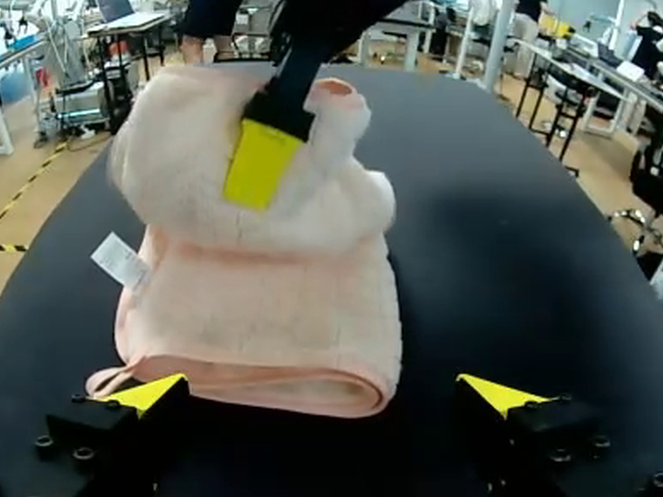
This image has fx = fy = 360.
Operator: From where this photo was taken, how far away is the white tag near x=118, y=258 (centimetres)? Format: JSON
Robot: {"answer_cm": 20.9}
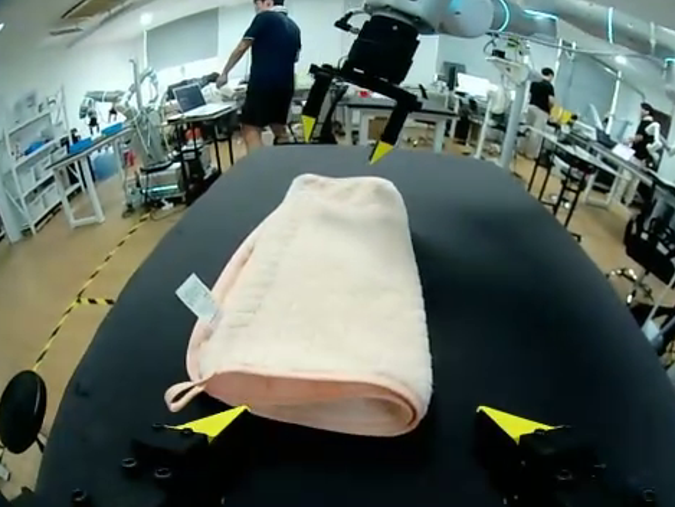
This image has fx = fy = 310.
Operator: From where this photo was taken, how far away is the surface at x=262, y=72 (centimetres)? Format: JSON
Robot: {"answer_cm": 159.0}
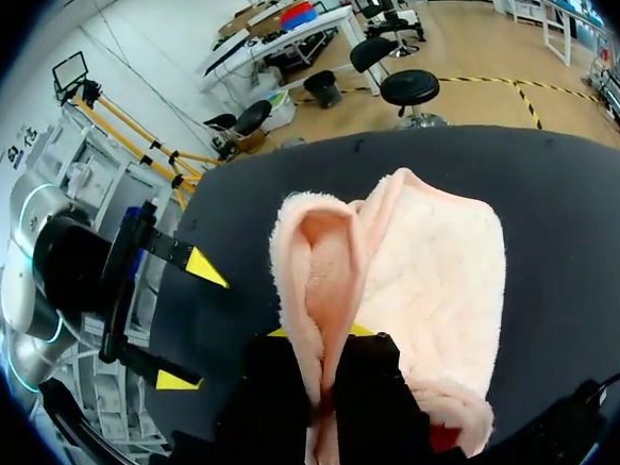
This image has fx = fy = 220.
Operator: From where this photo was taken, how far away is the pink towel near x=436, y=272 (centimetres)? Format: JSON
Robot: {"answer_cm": 16.1}
